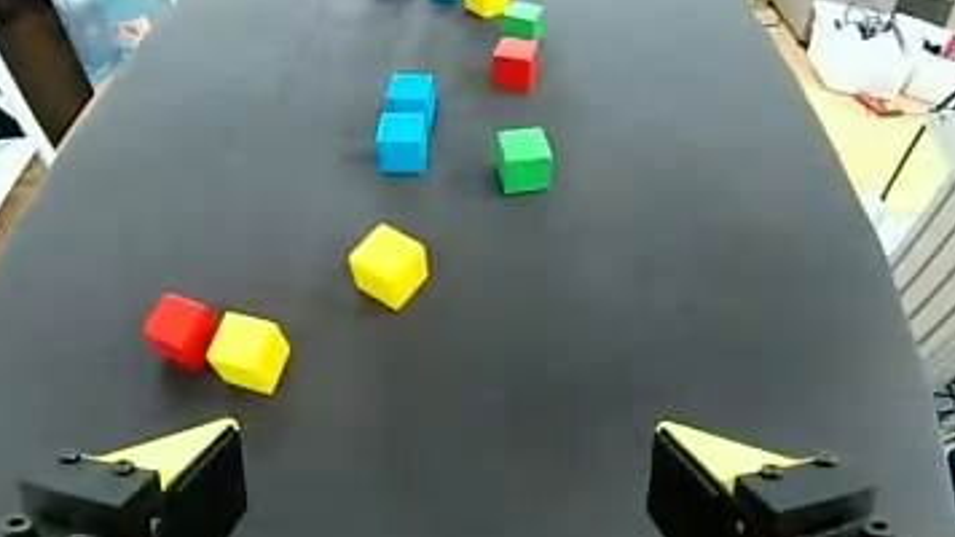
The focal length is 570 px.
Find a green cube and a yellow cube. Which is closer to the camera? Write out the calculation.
Green cube: at (521, 151), depth ~ 35.5 cm
Yellow cube: at (392, 264), depth ~ 30.5 cm
Comparison: 30.5 < 35.5
Closer: yellow cube
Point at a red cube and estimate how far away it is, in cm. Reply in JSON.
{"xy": [183, 326], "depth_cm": 28.5}
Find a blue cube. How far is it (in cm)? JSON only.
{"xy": [403, 138], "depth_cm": 37.0}
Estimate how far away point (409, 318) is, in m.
0.313
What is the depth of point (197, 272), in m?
0.340
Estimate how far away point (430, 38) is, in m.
0.501
